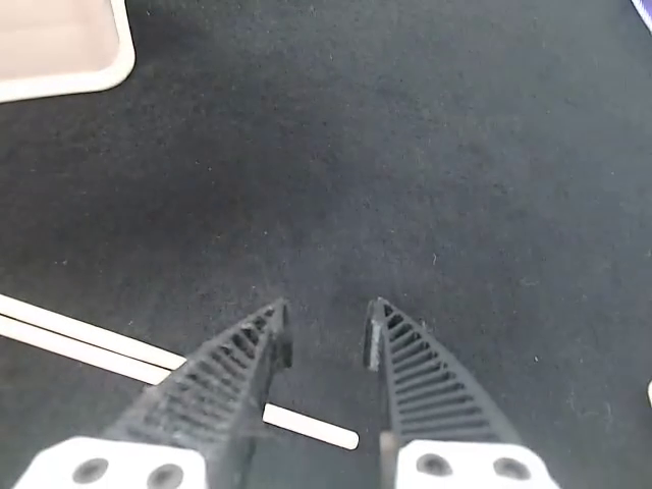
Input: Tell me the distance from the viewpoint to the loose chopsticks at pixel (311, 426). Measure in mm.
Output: 167
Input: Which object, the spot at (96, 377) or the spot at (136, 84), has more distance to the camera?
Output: spot at (136, 84)
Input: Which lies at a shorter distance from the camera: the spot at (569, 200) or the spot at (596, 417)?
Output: spot at (596, 417)
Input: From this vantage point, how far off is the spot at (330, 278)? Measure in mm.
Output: 186
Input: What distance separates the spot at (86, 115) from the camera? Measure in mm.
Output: 192
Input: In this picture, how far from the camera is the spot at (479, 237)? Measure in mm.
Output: 201
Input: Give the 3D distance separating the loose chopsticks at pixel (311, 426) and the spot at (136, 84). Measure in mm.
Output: 158
